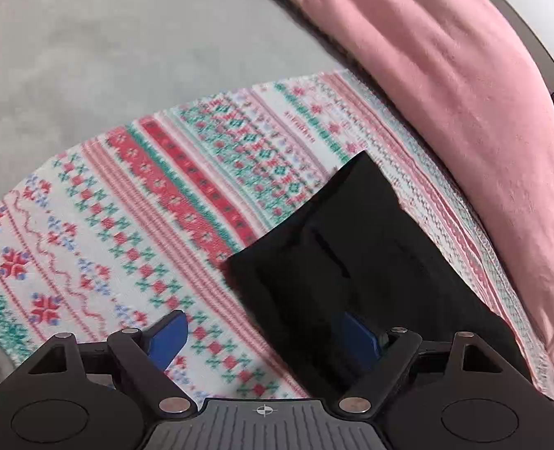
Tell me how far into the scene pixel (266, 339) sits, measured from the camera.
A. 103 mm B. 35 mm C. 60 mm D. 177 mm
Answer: D. 177 mm
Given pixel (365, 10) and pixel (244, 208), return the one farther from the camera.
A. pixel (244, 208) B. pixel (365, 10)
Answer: B. pixel (365, 10)
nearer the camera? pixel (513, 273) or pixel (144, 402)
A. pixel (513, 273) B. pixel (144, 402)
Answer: B. pixel (144, 402)
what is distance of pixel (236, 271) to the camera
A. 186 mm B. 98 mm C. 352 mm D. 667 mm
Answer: A. 186 mm
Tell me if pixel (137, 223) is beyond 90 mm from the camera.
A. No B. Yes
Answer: B. Yes
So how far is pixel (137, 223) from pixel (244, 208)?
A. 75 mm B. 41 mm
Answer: A. 75 mm
